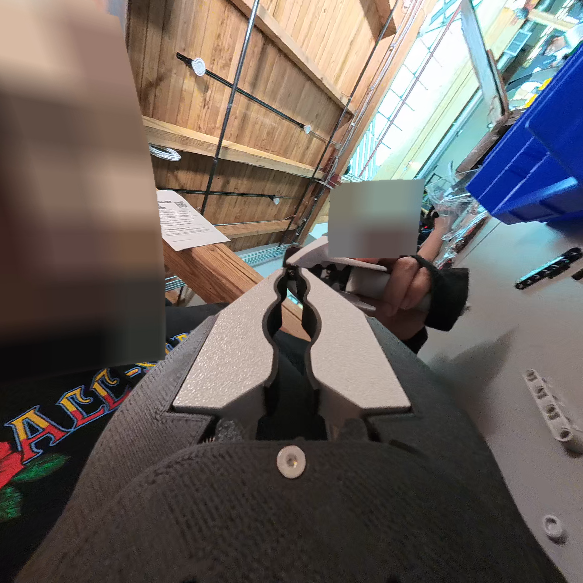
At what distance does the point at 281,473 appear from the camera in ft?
0.159

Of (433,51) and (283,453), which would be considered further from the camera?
(433,51)

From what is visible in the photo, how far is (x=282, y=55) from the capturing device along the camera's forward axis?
297.1 centimetres

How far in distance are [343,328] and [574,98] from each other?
0.744 ft

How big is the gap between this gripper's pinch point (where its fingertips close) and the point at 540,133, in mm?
195

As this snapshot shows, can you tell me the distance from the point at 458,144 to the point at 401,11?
2.276 m

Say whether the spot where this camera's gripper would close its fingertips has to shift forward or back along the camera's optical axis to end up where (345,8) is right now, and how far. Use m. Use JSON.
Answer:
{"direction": "forward", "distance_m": 3.081}

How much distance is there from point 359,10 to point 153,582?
5.331 m

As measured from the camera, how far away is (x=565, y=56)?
9.262ft

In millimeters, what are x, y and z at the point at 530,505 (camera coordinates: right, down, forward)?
(106, 95, 108)

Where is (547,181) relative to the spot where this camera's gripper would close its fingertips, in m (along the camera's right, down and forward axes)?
(0.320, -0.123, 0.154)

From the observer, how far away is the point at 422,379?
2.79 inches

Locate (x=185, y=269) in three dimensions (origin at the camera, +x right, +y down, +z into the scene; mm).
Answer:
(-428, -89, 991)

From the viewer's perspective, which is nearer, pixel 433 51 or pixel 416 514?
pixel 416 514

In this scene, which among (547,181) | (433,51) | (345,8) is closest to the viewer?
(547,181)

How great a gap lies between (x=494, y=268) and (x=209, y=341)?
1.378 feet

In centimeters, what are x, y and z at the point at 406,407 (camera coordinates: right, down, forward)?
(3.0, 3.0, 6.4)

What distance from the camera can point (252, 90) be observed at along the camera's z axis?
116.99 inches

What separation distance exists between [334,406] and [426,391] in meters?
0.026

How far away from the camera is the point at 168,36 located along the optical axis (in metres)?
2.049

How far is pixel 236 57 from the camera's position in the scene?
2.591m

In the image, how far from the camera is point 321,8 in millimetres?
2994

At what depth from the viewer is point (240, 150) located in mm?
3059

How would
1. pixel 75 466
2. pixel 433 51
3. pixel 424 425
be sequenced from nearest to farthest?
1. pixel 424 425
2. pixel 75 466
3. pixel 433 51

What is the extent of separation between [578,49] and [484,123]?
219.33 inches

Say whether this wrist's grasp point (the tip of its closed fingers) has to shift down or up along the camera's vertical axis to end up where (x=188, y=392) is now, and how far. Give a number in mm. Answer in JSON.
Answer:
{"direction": "down", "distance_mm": 42}
